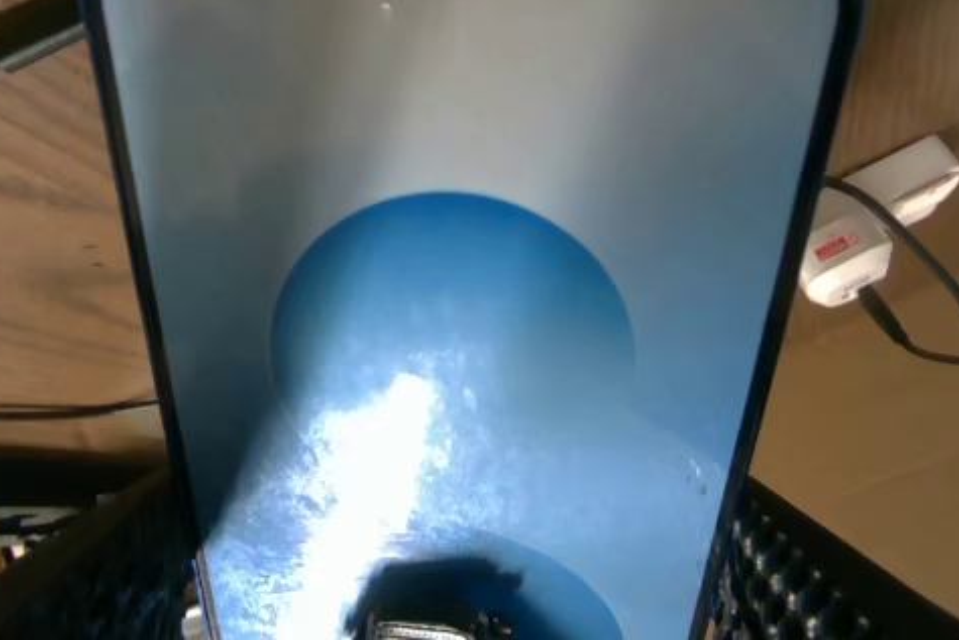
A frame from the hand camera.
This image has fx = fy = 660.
which way does the white adapter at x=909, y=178 need to move to get to the phone? left or right? Answer: left
Tell me whether the white adapter has to head closer to the camera or farther from the camera to reach the phone. Answer: closer
In which vertical direction, as seen in the image, should the gripper move to get closer to the phone? Answer: up
